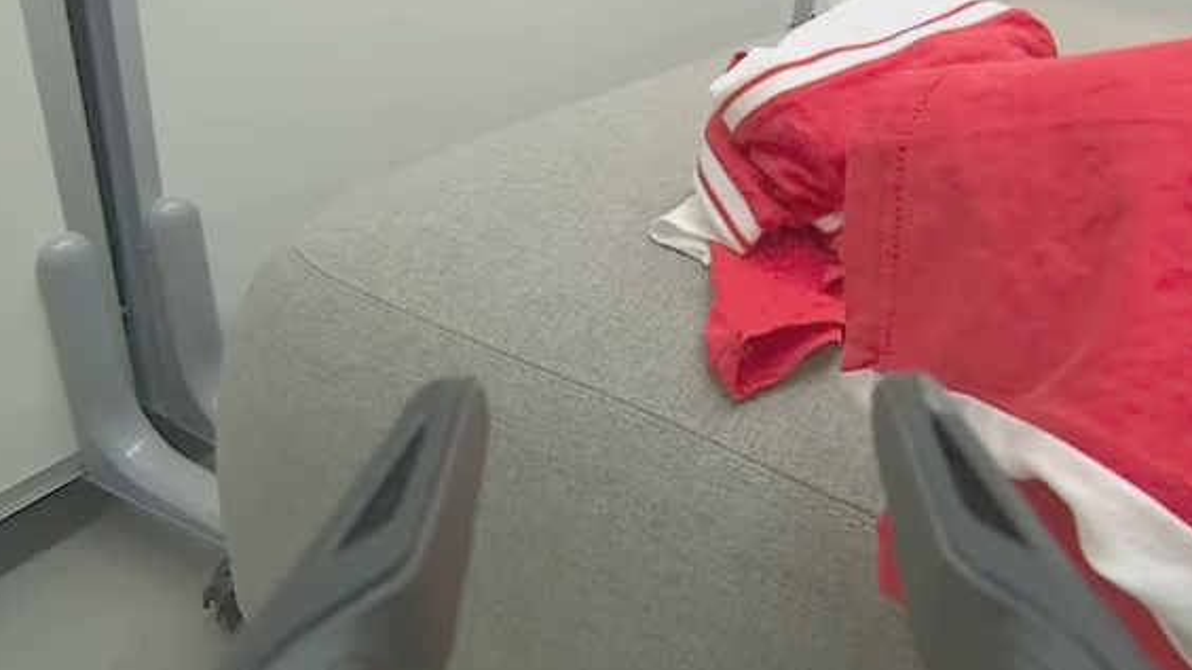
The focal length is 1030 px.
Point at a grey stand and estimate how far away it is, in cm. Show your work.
Location: (132, 461)
Endpoints: (38, 257), (173, 522)
Apparent size = √((173 − 38)² + (522 − 257)²) = 297 px
True size ≈ 20.0 cm
Depth = focal length × true size / apparent size = 1030 × 20.0 / 297 = 69.4 cm
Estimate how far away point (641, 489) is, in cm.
38.0
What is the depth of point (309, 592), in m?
0.078
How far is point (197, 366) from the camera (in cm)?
78.1
